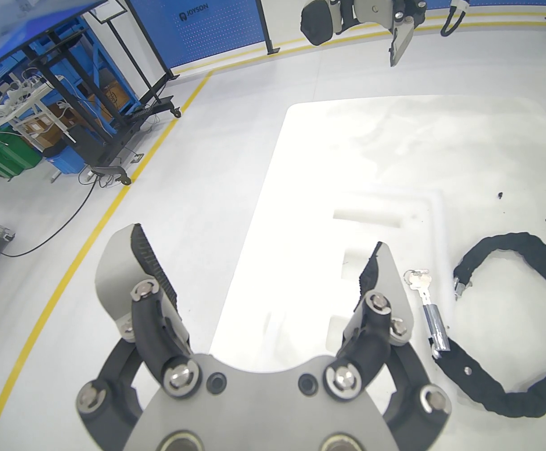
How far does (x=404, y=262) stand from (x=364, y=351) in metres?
0.26

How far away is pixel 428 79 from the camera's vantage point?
5.190 ft

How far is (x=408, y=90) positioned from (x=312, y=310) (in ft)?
6.33

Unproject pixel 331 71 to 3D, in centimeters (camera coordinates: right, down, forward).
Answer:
(53.6, -141.1, 197.9)

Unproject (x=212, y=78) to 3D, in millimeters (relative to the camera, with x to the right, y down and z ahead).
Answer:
(-762, -1855, 2670)

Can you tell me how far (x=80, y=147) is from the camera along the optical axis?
1663mm

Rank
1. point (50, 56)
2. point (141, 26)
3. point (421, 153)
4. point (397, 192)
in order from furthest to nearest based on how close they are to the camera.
point (141, 26), point (50, 56), point (421, 153), point (397, 192)

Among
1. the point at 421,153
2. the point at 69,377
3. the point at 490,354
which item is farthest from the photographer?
the point at 69,377

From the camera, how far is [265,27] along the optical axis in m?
2.44

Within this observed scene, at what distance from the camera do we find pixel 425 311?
0.767 ft

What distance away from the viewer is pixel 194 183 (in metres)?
1.54

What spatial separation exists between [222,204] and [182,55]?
9.304 ft

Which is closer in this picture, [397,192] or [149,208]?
[397,192]

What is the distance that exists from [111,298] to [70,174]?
3158 mm

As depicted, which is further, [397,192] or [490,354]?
[397,192]

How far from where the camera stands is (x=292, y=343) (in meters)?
0.25

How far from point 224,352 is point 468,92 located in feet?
6.83

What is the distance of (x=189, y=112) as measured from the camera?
2.27m

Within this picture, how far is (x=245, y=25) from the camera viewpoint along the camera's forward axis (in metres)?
2.47

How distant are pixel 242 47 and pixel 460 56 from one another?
2.34 meters

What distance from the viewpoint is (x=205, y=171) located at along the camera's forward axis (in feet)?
5.21

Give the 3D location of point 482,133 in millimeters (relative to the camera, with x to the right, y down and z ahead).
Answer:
(428, -189, 427)

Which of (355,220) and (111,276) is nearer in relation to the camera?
(111,276)
